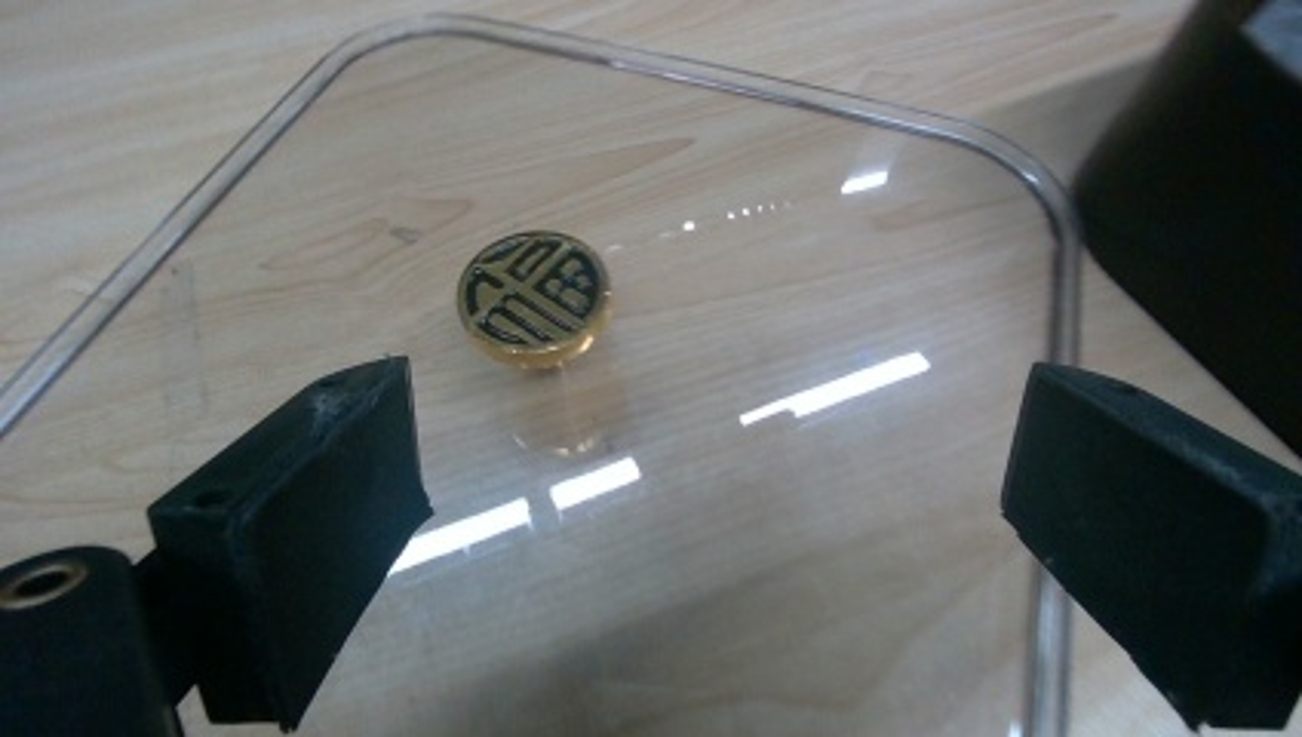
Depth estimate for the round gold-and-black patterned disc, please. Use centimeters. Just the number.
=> 14
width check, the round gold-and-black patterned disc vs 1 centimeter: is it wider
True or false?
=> true
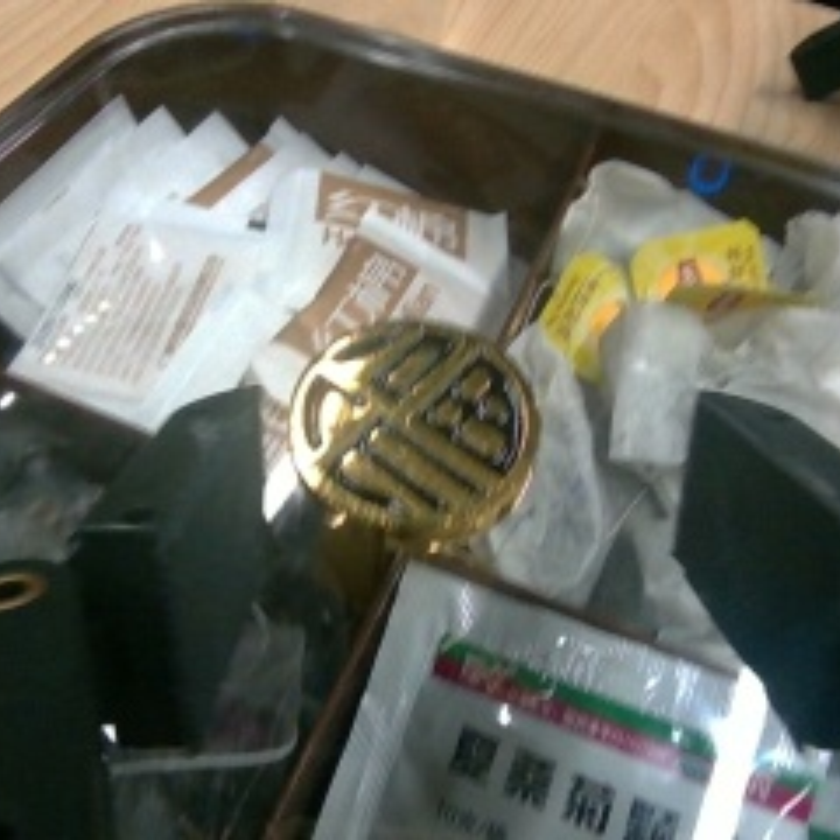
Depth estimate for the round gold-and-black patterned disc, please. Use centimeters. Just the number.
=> 10
